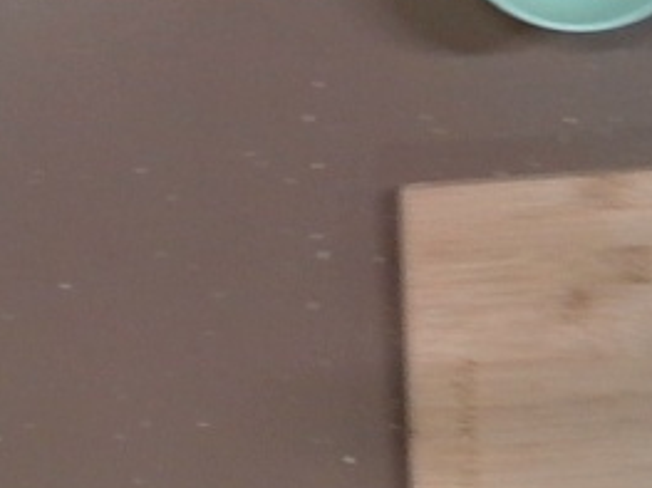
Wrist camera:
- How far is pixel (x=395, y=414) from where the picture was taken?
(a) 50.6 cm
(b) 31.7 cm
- (a)
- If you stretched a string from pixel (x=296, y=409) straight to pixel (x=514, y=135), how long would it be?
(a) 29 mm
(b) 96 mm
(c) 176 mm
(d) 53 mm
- (c)
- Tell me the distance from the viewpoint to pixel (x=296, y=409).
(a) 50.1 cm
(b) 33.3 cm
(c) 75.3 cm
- (a)
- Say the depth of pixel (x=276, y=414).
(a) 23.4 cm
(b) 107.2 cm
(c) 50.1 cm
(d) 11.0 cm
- (c)
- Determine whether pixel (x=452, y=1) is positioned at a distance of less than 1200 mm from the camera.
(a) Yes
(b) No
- (a)
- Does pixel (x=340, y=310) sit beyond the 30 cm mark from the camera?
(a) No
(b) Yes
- (b)
